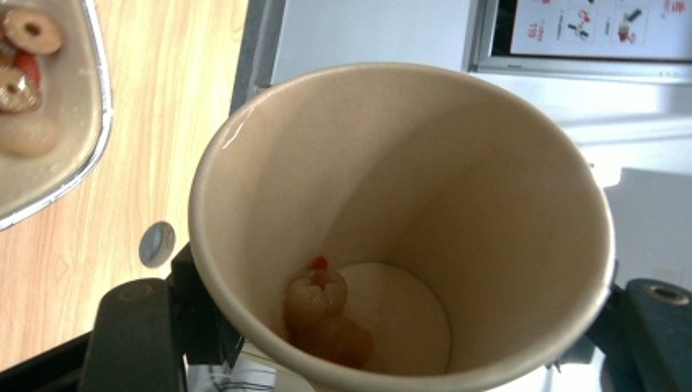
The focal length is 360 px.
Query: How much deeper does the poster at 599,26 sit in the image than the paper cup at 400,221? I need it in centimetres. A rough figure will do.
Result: 110 cm
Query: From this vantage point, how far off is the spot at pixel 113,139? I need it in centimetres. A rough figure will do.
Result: 30 cm
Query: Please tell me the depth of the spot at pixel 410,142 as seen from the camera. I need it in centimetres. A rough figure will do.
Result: 12 cm
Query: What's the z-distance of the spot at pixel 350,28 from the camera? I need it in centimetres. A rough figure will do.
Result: 152 cm
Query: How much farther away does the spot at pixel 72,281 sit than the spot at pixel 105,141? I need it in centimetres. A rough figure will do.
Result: 13 cm
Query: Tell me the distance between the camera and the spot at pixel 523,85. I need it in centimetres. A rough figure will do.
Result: 136 cm
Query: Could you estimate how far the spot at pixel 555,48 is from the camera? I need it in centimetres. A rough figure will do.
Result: 129 cm
